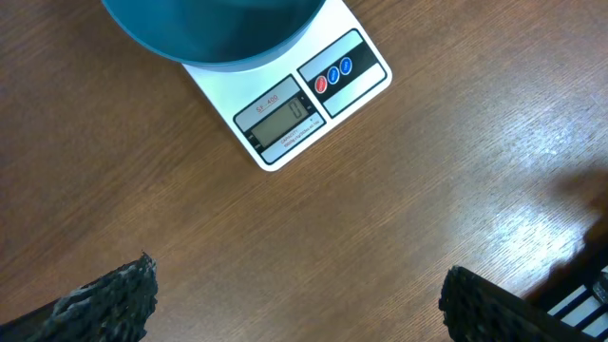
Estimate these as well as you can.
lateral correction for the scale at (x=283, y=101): 0.02 meters left
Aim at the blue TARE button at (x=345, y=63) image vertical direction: up
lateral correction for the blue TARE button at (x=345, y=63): 0.04 meters right
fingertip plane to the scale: 0.21 meters
